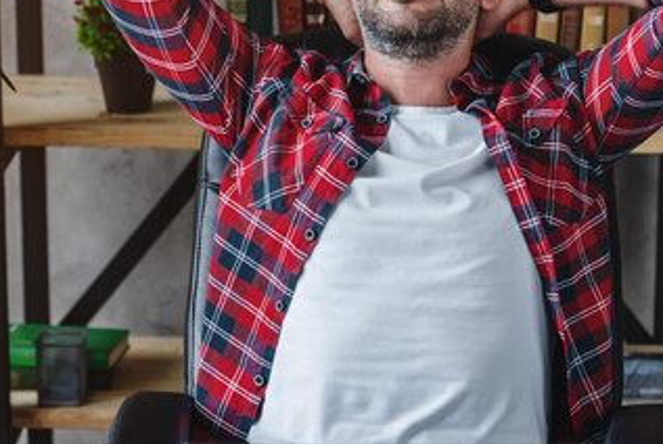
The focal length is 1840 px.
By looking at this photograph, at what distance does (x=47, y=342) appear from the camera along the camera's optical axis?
10.4ft

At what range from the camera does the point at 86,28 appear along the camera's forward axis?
3.03 metres

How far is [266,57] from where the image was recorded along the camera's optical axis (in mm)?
2460

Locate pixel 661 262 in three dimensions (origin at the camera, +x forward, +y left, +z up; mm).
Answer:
(3456, -621, -77)

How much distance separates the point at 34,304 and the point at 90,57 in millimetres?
486

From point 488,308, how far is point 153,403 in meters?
0.43

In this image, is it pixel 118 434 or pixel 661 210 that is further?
pixel 661 210

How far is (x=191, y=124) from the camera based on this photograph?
301 cm

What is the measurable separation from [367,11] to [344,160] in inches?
8.0

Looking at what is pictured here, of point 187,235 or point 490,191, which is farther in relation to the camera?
point 187,235

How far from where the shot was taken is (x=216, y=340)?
2369mm

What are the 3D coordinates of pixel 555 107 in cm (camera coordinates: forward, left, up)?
(242, -29, 15)

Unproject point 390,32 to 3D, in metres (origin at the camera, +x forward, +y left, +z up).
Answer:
(2.39, -0.08, 0.25)

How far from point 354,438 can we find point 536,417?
23 cm

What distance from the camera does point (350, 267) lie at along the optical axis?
2.31 m

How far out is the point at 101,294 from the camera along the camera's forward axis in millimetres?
3535

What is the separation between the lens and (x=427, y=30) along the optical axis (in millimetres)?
2384

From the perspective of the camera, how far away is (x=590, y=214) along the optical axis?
7.84 ft

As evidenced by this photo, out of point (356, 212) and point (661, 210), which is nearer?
point (356, 212)

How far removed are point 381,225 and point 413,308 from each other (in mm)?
125

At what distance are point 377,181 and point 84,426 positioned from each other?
0.98 metres
